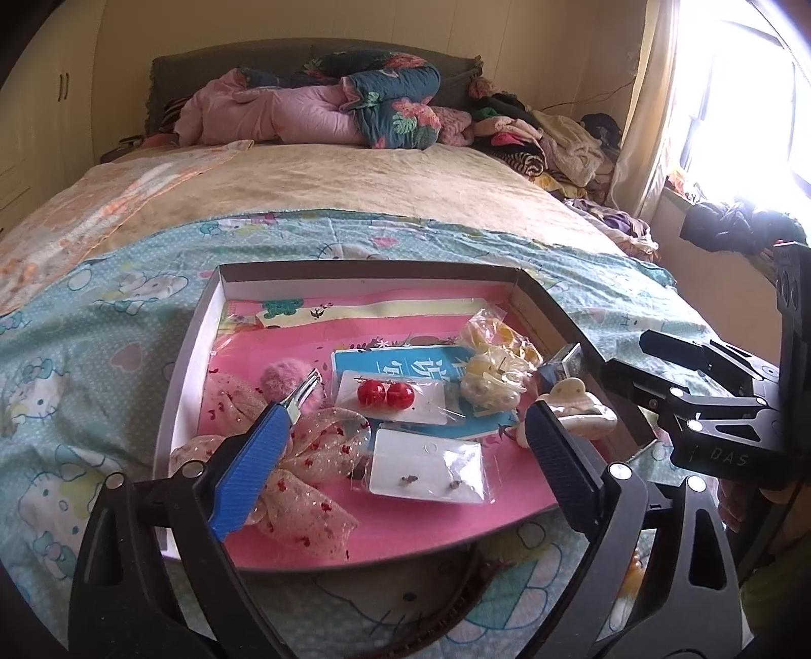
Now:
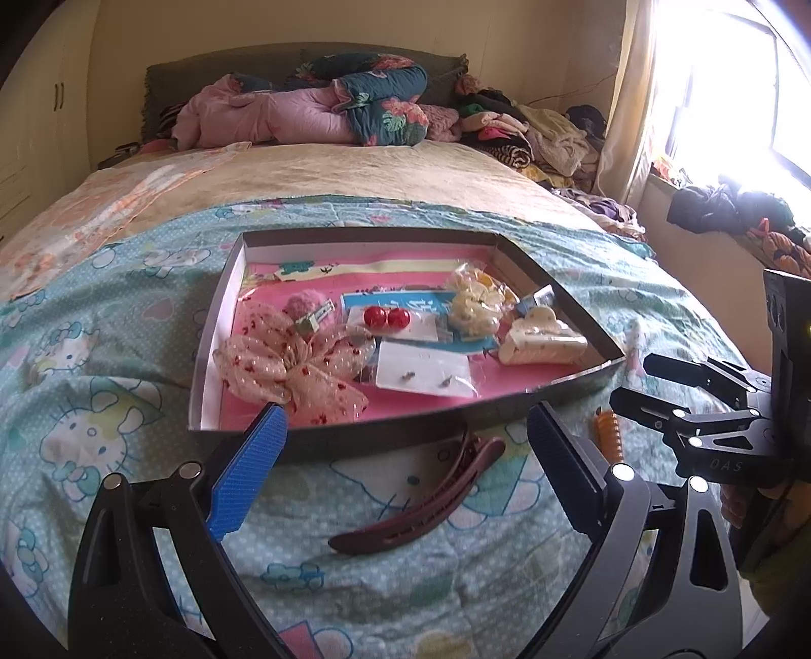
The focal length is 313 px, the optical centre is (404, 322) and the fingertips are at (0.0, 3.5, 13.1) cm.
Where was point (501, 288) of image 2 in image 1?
[522, 344]
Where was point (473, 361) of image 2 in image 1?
[486, 445]
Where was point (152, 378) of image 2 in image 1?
[116, 453]
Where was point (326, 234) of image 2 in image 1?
[318, 268]
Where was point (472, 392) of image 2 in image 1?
[485, 497]
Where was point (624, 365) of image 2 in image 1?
[654, 444]
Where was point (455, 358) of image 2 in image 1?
[467, 450]
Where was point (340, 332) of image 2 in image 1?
[327, 418]
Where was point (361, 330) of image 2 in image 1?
[353, 414]
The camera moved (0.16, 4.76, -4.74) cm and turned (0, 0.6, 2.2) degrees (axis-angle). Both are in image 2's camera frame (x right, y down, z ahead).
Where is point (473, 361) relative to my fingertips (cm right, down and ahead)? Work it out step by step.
Match in image 1: (486, 445)
Lens distortion: too large to triangulate
Estimated depth ≈ 23.4 cm
Right of the camera = (x - centre x) * depth / focal length = (473 - 404) * 23.4 / 313 = 5.2 cm
Down from the camera = (y - centre y) * depth / focal length = (361 - 322) * 23.4 / 313 = 2.9 cm
Offset = (right, down, depth) - fingertips = (5.2, 2.9, 23.4) - (0.0, 3.5, 13.1) = (5.2, -0.6, 10.3) cm
If I closed now, would that point be between the fingertips? no
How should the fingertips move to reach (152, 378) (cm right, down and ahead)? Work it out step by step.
Match in image 1: (116, 453)
Lens distortion: too large to triangulate
Estimated depth ≈ 15.9 cm
Right of the camera ≈ -17.2 cm
Down from the camera ≈ 3.8 cm
Offset = (right, down, depth) - fingertips = (-17.2, 3.8, 15.9) - (0.0, 3.5, 13.1) = (-17.2, 0.3, 2.8) cm
If I closed now, would that point be between the fingertips? no
